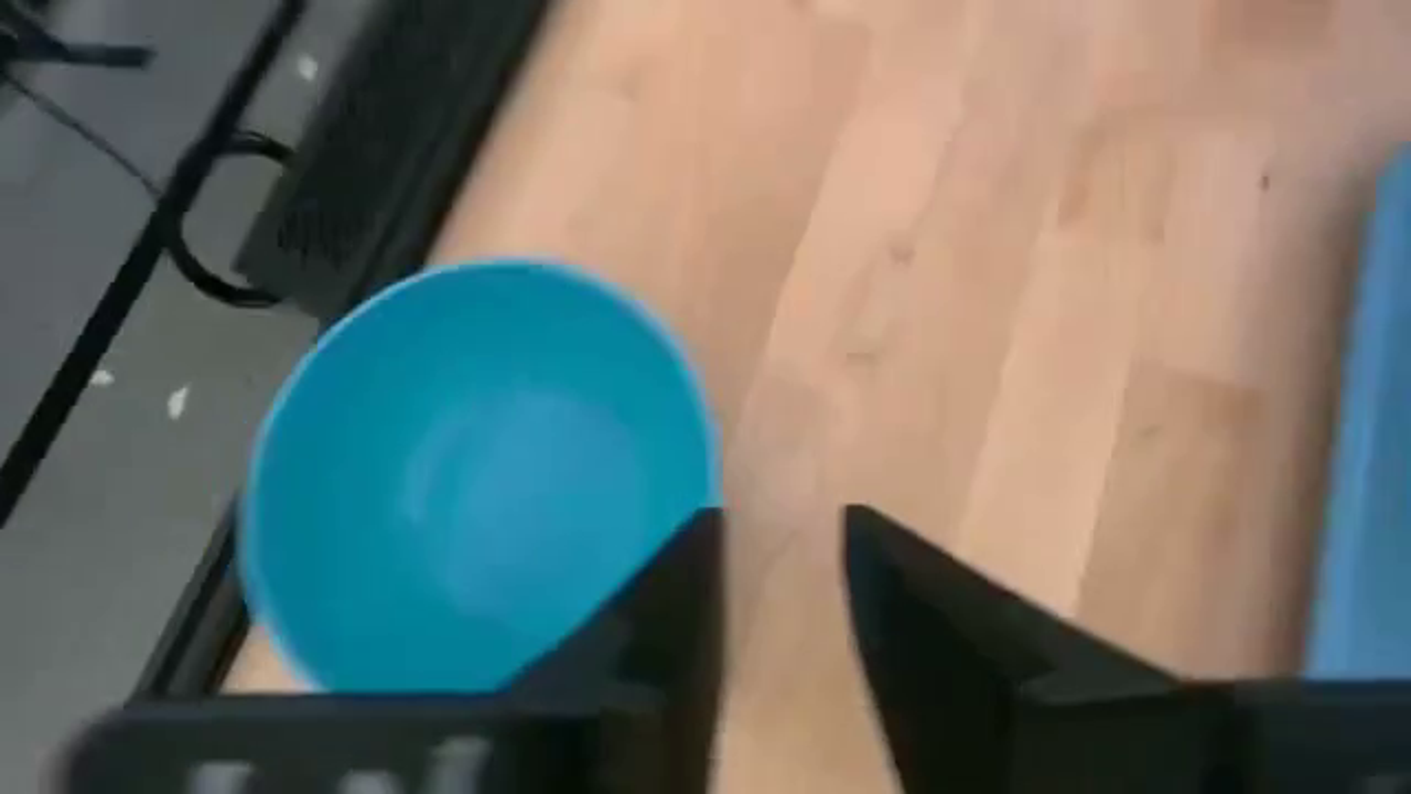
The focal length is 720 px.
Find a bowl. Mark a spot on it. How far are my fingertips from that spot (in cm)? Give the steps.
Where the fingertips would meet: at (777, 529), depth ≈ 11.0 cm
Bowl: at (475, 475), depth ≈ 27.0 cm
Forward = object depth - fingertip depth = 27.0 - 11.0 = 16.0 cm
Right of the fingertips ≈ -9.9 cm
Down from the fingertips ≈ 0.8 cm
Straight-line distance = sqrt(forward^2 + right^2 + down^2) = sqrt(16.0^2 + (-9.9)^2 + 0.8^2) = 18.8 cm
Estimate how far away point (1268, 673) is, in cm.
23.3
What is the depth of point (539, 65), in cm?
32.2
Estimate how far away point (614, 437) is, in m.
0.271
